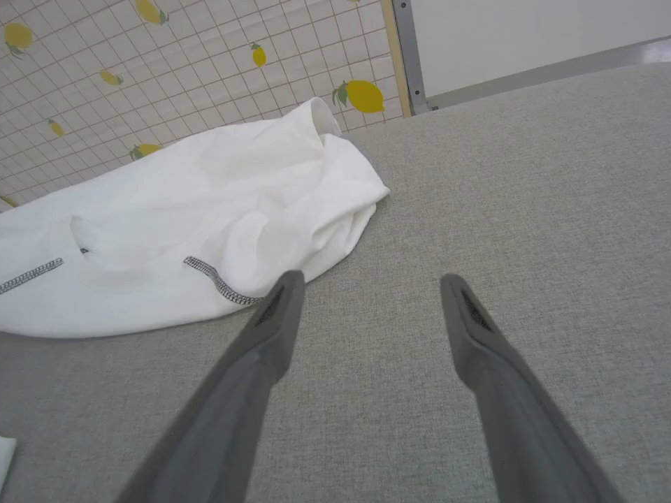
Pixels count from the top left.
the spot at (261,101) z-depth (mm): 855
the garment at pixel (156,210) depth (from camera) (mm): 329
viewer distance to the spot at (658,101) (mm): 272
the spot at (385,425) depth value (mm): 179
nearer of the spot at (479,61) and the spot at (414,331): spot at (414,331)
measured depth of the spot at (13,418) (mm): 258
range the spot at (427,409) to the garment at pixel (156,210) (mm): 289
